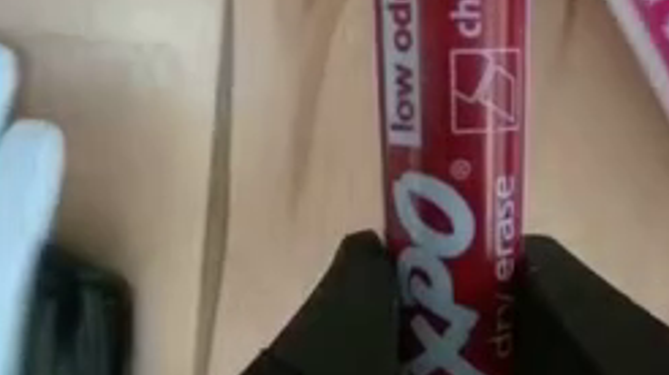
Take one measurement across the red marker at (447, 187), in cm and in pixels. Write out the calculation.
True span ≈ 1.5 cm
Opposite edges: (384, 187), (523, 187)
Span in the image = 523 − 384 = 139 px
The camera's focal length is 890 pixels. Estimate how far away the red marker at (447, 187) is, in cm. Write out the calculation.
Distance from the camera = focal length × true span ÷ span in the image = 890 × 1.5 ÷ 139 = 9.6 cm
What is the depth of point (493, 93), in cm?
9.1
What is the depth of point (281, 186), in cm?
14.5
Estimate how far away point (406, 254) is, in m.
0.094
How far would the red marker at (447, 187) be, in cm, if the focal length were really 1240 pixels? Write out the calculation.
Distance from the camera = focal length × true span ÷ span in the image = 1240 × 1.5 ÷ 139 = 13.4 cm
